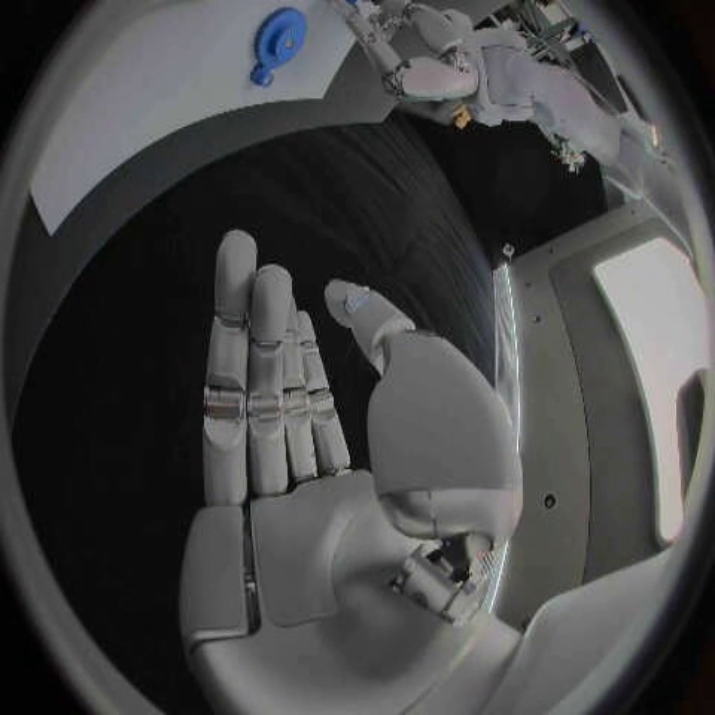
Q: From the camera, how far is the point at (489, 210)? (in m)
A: From where the picture was taken, the point at (489, 210) is about 2.046 m away.
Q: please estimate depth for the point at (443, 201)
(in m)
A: The range from the camera to the point at (443, 201) is 1.703 m.
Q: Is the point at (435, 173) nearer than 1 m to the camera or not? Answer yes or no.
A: No.
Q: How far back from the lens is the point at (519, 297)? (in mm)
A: The point at (519, 297) is at a depth of 1911 mm.
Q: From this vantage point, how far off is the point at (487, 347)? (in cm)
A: Relative to the camera, the point at (487, 347) sits at a depth of 172.1 cm.
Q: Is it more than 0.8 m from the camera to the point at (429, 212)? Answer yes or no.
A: Yes.
